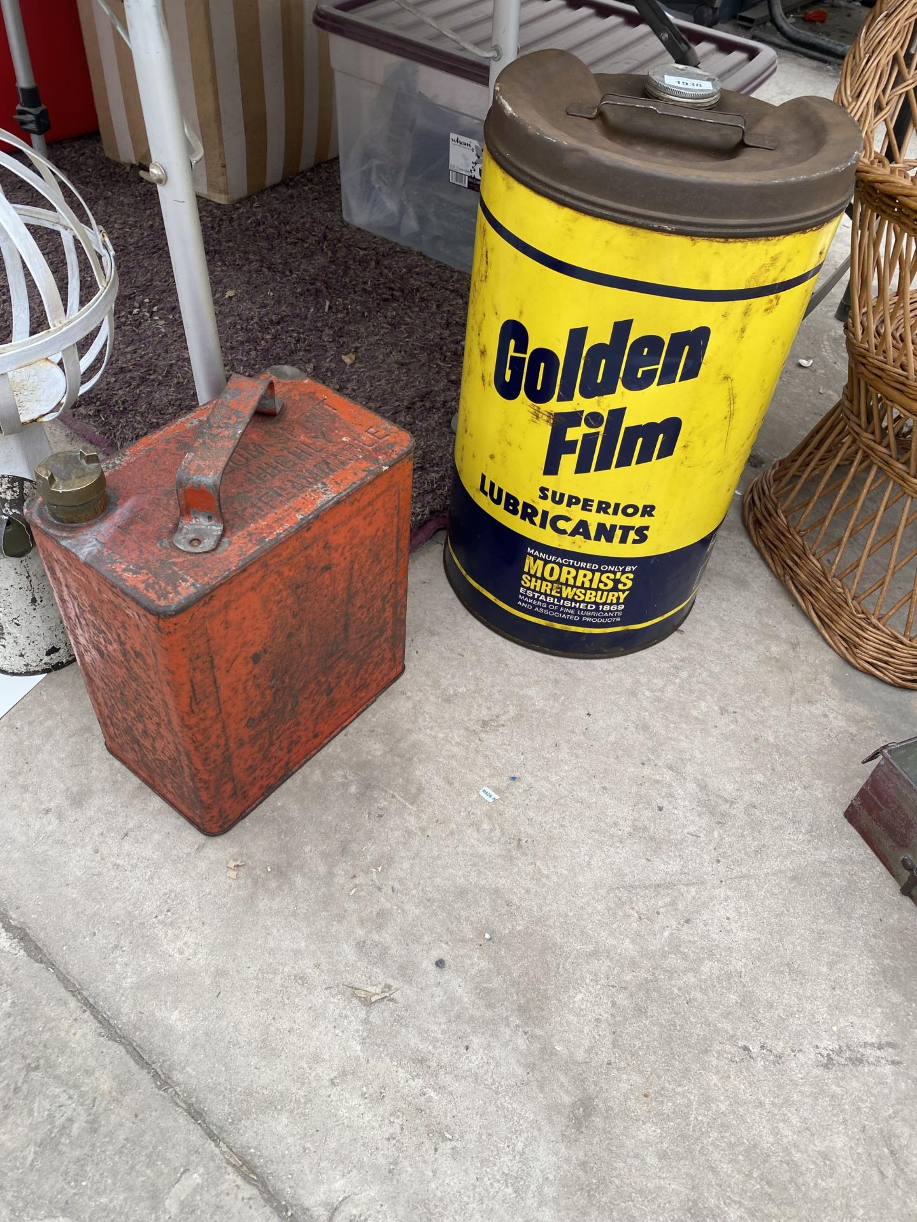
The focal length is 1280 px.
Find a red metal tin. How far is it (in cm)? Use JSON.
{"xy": [244, 599], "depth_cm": 92.9}
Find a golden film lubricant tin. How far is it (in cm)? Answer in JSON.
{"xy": [626, 338], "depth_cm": 100.1}
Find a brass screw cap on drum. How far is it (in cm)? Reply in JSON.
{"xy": [684, 86], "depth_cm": 101.0}
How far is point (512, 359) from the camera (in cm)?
106.3
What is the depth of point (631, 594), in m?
1.198
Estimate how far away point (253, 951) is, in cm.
102.1
